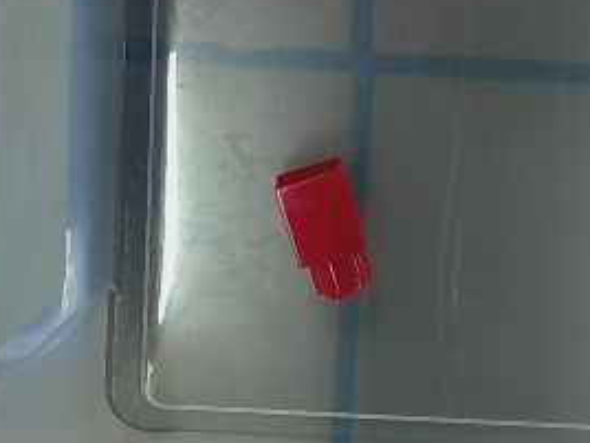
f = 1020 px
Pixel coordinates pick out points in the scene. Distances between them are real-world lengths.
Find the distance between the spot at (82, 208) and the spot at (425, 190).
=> From the spot at (82, 208) to the spot at (425, 190) it is 0.151 meters.
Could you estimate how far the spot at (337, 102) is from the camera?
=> The estimated depth of the spot at (337, 102) from the camera is 0.451 meters.
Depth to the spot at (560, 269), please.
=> Relative to the camera, the spot at (560, 269) sits at a depth of 0.466 meters.
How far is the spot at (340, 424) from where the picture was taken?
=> The spot at (340, 424) is at a depth of 0.486 meters.
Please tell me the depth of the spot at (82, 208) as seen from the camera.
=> The camera sees the spot at (82, 208) at a depth of 0.415 meters.
